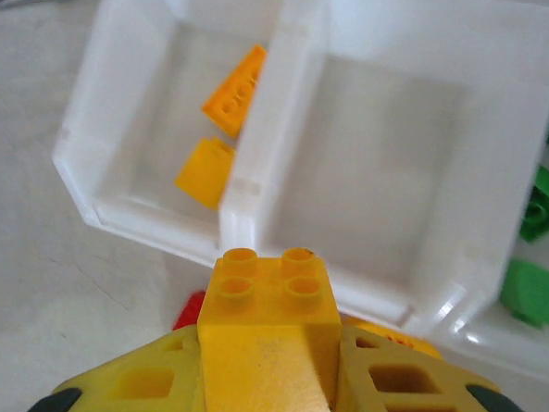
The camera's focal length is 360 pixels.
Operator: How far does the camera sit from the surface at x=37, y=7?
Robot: 12.4 inches
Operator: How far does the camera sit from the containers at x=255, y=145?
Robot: 7.7 inches
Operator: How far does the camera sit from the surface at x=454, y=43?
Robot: 8.2 inches
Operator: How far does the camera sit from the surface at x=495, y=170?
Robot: 7.0 inches
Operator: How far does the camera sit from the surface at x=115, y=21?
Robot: 8.6 inches
